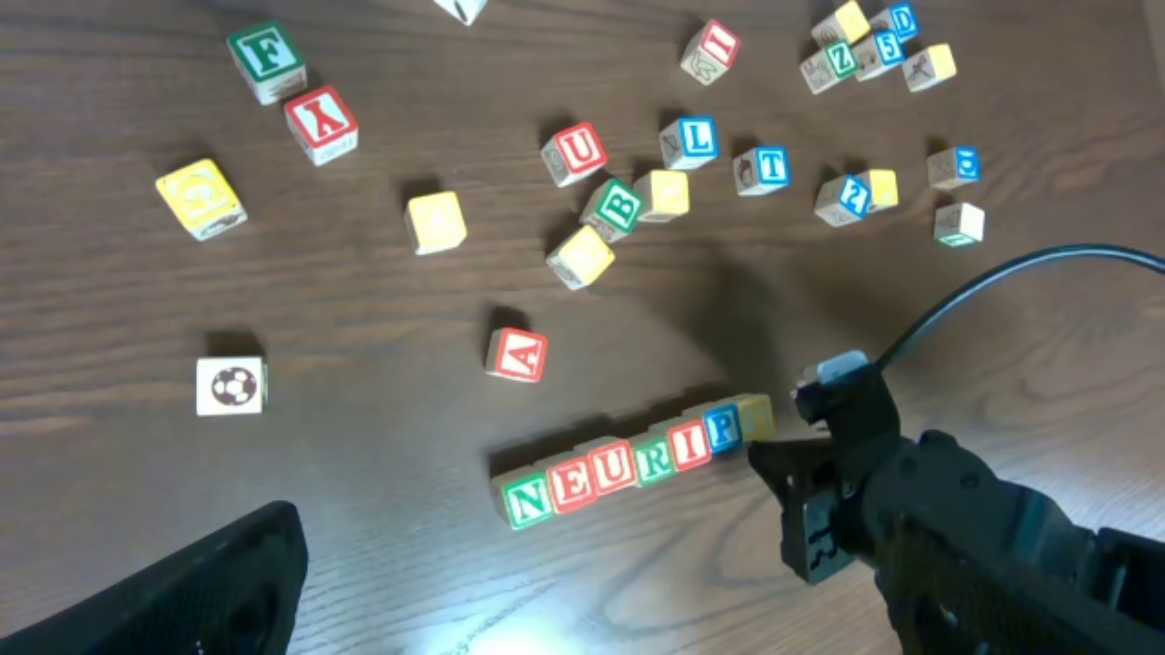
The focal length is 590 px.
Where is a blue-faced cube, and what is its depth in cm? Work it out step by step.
Position in the image: (688, 144)
Edges: (661, 147), (717, 139)
Size in pixels = √((717 − 661)² + (147 − 139)²) = 57 px
Actual size ≈ 4.2 cm
Depth = focal length × actual size / size in pixels = 590 × 4.2 / 57 = 43.5 cm
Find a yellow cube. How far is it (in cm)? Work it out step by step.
Position in the image: (434, 221)
Edges: (428, 194), (441, 249)
Size in pixels = √((441 − 428)² + (249 − 194)²) = 57 px
Actual size ≈ 3.4 cm
Depth = focal length × actual size / size in pixels = 590 × 3.4 / 57 = 35.2 cm
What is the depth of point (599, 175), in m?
0.443
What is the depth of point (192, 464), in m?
0.334
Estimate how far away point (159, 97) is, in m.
0.342
